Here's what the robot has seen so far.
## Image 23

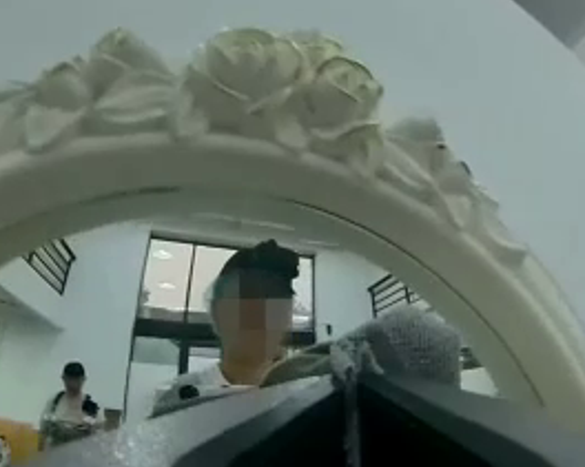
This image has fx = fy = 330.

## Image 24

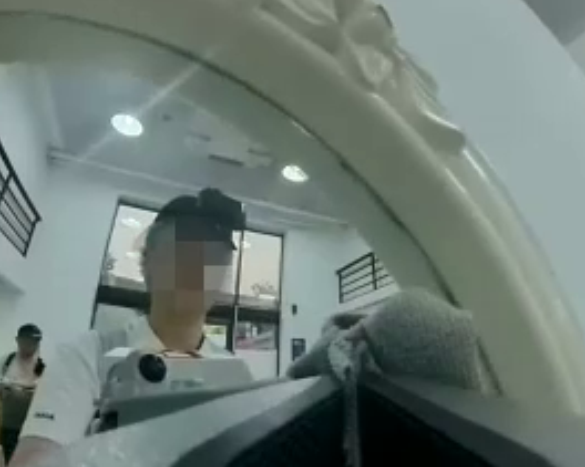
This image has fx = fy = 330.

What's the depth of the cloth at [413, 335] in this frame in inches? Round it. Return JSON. {"estimate_in": 4}
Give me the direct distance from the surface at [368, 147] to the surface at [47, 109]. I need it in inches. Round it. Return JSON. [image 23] {"estimate_in": 6}
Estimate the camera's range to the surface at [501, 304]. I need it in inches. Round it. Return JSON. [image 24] {"estimate_in": 5}
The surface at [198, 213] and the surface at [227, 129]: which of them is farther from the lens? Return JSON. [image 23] {"estimate": "surface at [198, 213]"}
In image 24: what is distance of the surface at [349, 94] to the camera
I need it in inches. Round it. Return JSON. {"estimate_in": 5}
